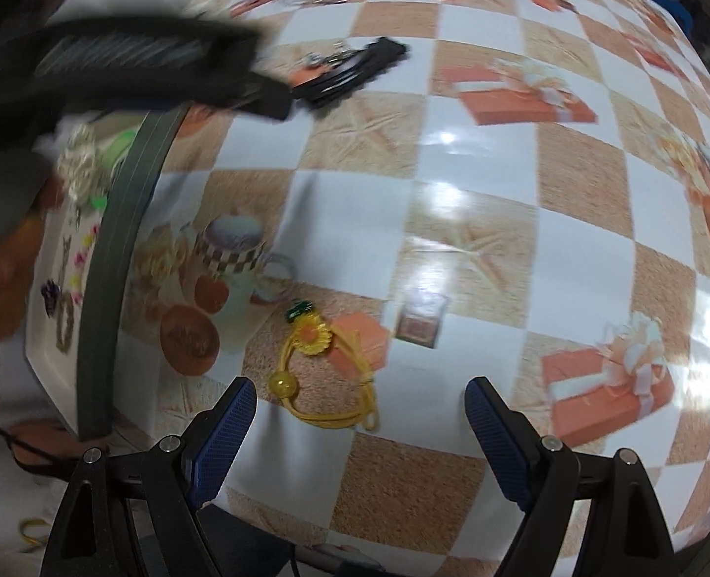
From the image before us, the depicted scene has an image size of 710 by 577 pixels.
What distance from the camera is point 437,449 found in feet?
0.40

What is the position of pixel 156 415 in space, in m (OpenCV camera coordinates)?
(-0.136, 0.085, 0.160)

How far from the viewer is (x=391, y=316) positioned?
13.8 cm

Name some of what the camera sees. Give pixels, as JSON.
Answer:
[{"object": "yellow flower hair tie", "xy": [318, 378]}]

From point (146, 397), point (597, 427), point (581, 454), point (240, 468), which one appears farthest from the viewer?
point (146, 397)

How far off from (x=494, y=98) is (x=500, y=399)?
0.542ft

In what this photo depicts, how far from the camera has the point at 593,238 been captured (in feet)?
0.40

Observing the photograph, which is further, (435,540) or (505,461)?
(435,540)

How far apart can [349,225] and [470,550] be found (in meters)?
0.19

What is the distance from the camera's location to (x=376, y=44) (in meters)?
0.16

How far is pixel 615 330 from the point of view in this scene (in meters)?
0.11

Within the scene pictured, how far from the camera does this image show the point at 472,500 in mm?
113

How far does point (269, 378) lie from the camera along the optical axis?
145 mm

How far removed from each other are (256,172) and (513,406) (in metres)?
0.19

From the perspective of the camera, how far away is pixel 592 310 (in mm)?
117

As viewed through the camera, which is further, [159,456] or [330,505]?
[330,505]

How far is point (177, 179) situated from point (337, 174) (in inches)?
4.98

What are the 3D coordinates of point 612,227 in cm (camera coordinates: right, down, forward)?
(14.0, -3.5, 11.8)
